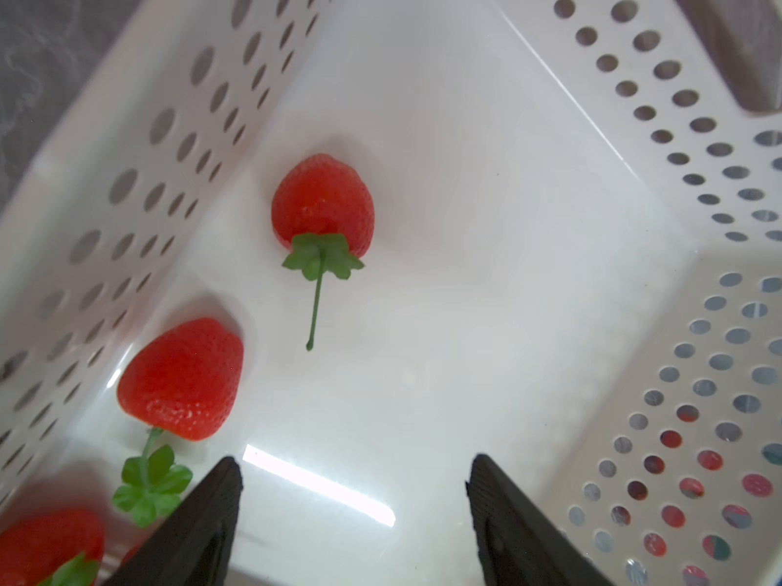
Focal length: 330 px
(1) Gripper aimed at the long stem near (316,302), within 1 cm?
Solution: No.
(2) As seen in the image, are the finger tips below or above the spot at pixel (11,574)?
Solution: The finger tips appear above the spot at pixel (11,574) in the image.
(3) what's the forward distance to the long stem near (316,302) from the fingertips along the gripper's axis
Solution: 6.5 cm in the pointing direction.
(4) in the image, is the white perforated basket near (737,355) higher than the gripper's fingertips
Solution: Yes.
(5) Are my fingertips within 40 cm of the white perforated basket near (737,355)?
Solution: Yes.
